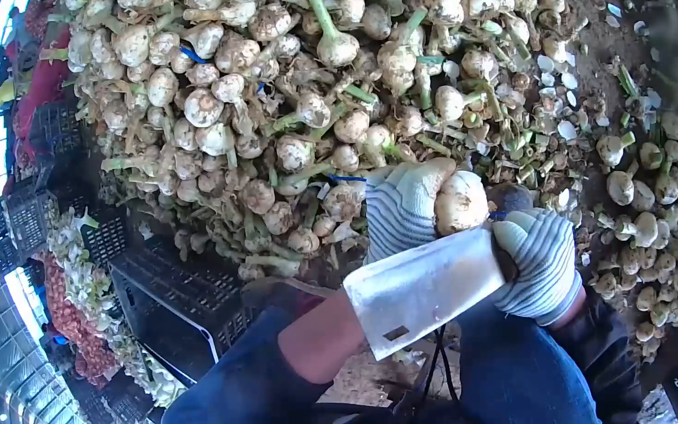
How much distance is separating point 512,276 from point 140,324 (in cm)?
101.5

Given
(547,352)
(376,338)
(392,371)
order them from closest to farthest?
(376,338), (547,352), (392,371)

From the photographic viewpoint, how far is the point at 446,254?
0.178 m

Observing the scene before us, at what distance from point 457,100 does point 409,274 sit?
1.050 ft

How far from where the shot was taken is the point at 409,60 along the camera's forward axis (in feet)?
1.128

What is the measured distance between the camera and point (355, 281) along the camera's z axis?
0.148m

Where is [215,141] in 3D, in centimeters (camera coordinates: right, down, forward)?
(-16.7, -9.7, 34.7)

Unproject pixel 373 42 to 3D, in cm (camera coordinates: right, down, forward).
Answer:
(4.9, -27.5, 39.4)

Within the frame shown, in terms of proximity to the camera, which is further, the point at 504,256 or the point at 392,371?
the point at 392,371

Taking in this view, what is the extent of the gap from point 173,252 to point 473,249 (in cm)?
80.0

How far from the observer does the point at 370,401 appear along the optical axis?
2.334ft

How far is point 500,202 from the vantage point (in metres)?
0.376

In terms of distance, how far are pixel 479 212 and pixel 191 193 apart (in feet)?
1.579

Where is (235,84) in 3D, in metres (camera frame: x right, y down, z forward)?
(-0.128, -0.157, 0.304)

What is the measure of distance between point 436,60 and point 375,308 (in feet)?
1.262

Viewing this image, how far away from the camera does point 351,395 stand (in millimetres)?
734

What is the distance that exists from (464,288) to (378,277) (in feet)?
0.227

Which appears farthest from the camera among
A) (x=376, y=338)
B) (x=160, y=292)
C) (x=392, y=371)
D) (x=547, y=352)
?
(x=392, y=371)

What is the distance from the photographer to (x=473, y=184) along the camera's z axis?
0.194m

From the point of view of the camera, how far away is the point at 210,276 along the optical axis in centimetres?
66.3

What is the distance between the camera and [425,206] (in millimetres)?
191

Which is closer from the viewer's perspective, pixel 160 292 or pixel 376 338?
pixel 376 338
